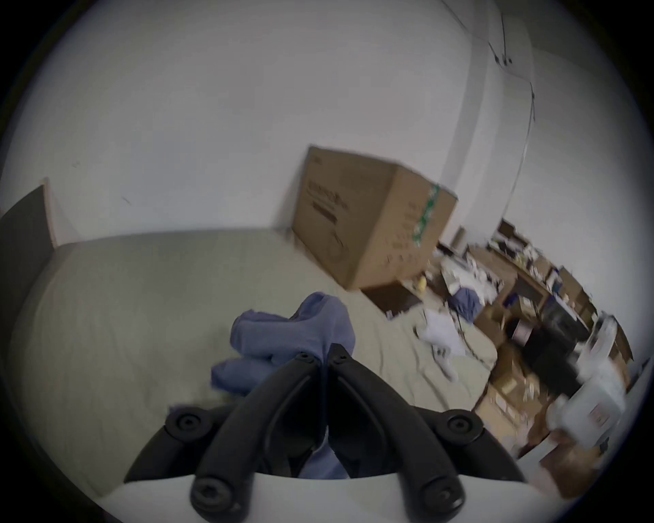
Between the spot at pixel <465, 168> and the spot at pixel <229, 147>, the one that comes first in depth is the spot at pixel <229, 147>.
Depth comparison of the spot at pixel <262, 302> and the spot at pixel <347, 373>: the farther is the spot at pixel <262, 302>.
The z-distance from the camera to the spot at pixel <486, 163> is 1291 millimetres.
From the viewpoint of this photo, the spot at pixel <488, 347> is 595 millimetres away.
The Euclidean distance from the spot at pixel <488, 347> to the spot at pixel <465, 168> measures 1399 millimetres.
